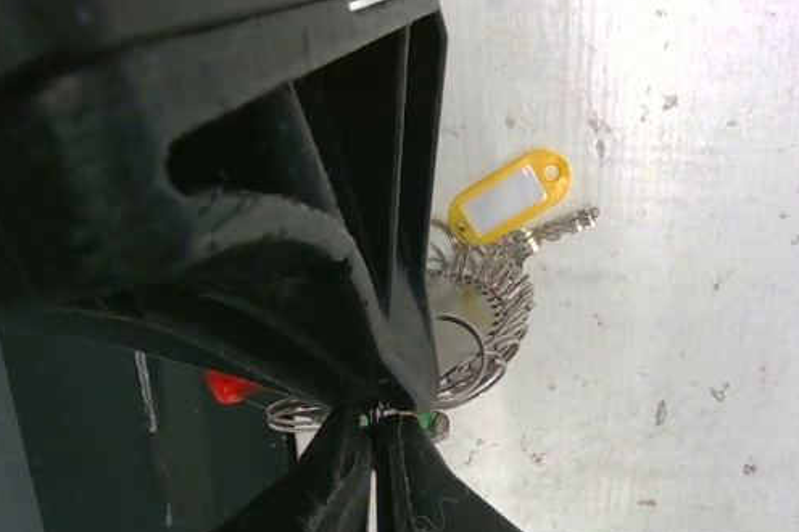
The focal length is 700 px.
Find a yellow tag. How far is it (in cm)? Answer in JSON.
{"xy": [521, 191], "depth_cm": 26.7}
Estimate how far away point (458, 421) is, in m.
0.302
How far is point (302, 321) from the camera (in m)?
0.099
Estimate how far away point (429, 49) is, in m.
0.122
